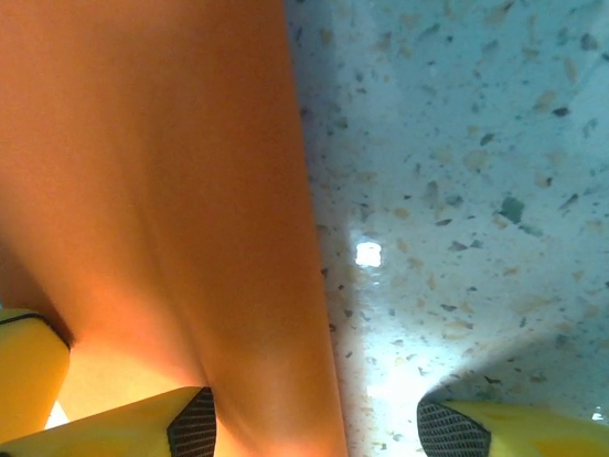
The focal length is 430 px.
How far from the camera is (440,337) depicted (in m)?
0.08

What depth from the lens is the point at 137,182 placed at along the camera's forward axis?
77 mm

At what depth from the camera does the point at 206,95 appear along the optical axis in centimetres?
6.3

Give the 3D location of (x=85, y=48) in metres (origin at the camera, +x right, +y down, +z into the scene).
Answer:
(-0.034, -0.028, 0.068)

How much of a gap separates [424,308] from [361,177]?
1.04 inches

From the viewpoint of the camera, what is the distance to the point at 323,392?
3.39 inches

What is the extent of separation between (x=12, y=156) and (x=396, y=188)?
7.3cm

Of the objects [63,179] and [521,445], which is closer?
[521,445]

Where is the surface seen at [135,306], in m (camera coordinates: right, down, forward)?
(-0.036, 0.017, 0.094)

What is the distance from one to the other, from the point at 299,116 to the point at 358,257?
0.083 ft

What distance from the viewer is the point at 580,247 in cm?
6.2

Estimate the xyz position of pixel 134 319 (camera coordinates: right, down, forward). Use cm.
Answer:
(-3.8, 2.0, 9.6)

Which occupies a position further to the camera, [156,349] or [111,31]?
[156,349]

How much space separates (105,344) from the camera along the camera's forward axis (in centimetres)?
10.4

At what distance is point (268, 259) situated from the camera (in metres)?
0.07

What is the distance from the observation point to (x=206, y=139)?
6.7cm

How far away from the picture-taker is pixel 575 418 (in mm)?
68

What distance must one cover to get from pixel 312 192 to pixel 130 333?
0.06 metres

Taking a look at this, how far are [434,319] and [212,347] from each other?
0.143 ft

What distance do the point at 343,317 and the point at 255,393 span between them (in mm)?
24

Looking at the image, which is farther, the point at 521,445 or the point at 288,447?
the point at 288,447
